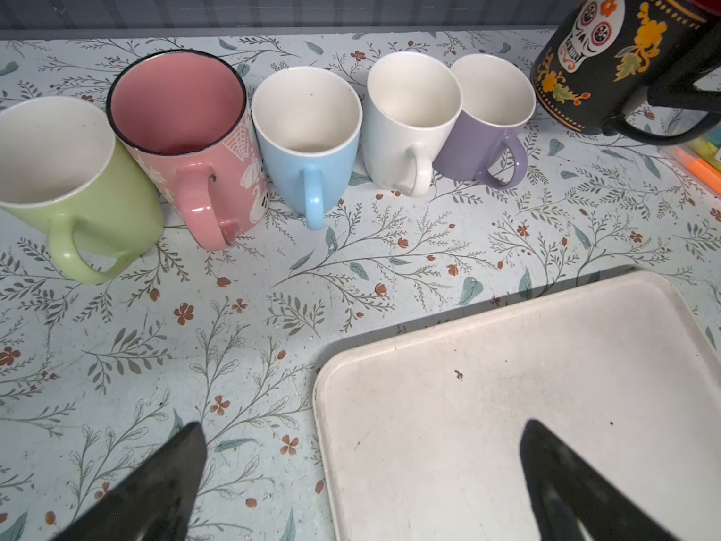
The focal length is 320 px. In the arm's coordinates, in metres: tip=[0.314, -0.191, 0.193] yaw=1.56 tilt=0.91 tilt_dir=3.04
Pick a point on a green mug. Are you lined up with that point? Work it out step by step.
Green mug: at (52, 168)
Spot straight below the gripper: (336, 426)
Error right in the picture ≈ -0.223 m
Error up in the picture ≈ 0.169 m
Picture right, in the arm's axes = (cos(yaw), sin(yaw)) = (cos(1.56), sin(1.56)) = (0.011, 1.000)
Picture up, in the arm's axes = (-sin(yaw), cos(yaw)) = (-1.000, 0.011)
Move = error right × picture right + error up × picture up = -0.223 × (0.011, 1.000) + 0.169 × (-1.000, 0.011) = (-0.171, -0.221) m
Target = tip + move = (0.314, -0.191) + (-0.171, -0.221) = (0.143, -0.412) m
Length of the move = √((-0.171)² + (-0.221)²) = 0.279 m
Lined up (within 0.02 m)? 0.279 ≥ 0.02, so no
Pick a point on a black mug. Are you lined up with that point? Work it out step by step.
Black mug: at (631, 28)
Spot straight below the gripper: (336, 426)
Error right in the picture ≈ 0.205 m
Error up in the picture ≈ 0.246 m
Picture right, in the arm's axes = (cos(yaw), sin(yaw)) = (cos(1.56), sin(1.56)) = (0.011, 1.000)
Picture up, in the arm's axes = (-sin(yaw), cos(yaw)) = (-1.000, 0.011)
Move = error right × picture right + error up × picture up = 0.205 × (0.011, 1.000) + 0.246 × (-1.000, 0.011) = (-0.244, 0.208) m
Target = tip + move = (0.314, -0.191) + (-0.244, 0.208) = (0.070, 0.017) m
Length of the move = √((-0.244)² + 0.208²) = 0.321 m
Lined up (within 0.02 m)? 0.321 ≥ 0.02, so no
